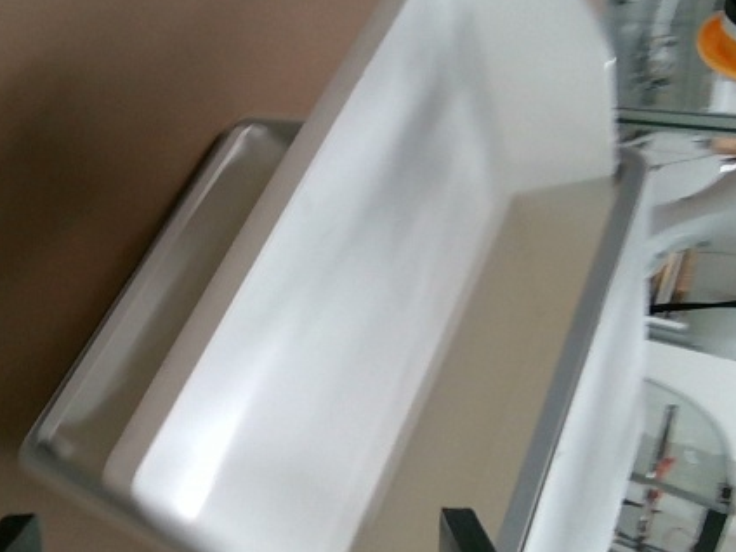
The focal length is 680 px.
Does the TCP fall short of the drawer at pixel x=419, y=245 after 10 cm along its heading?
yes

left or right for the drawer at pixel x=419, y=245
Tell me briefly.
Horizontally, the drawer at pixel x=419, y=245 is offset from the gripper to the right.

